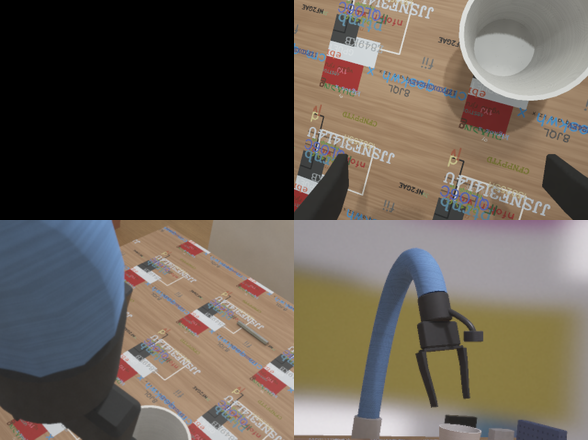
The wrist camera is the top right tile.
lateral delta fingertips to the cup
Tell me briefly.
Should be 3.7 inches to the right.
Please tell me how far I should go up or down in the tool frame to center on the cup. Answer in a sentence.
Shift 2.5 inches up to line up.
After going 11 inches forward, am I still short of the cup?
No
